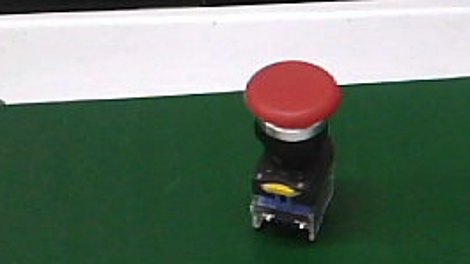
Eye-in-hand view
How broad is the red button? A rough figure will do.

4 centimetres

Depth estimate for the red button, please. A rough figure will do.

34 centimetres

